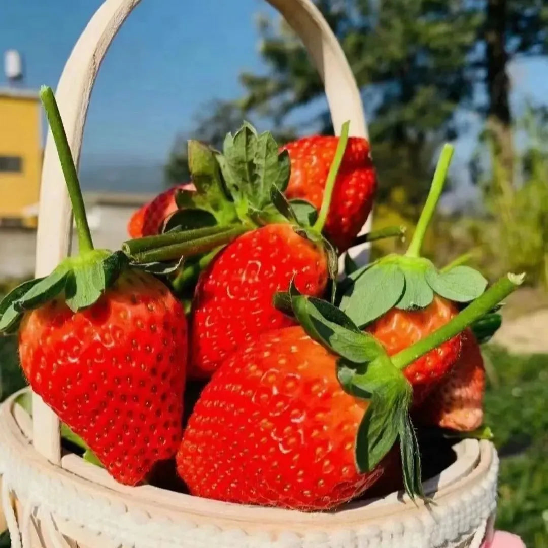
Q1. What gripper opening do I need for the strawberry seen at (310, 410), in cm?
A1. Around 4.4 cm.

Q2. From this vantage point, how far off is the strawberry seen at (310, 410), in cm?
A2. Around 21.6 cm.

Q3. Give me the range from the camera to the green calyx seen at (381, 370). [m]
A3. Around 0.215 m.

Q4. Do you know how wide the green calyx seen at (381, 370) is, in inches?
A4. Around 1.7 in.

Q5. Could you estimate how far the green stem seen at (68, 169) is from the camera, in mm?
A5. Around 225 mm.

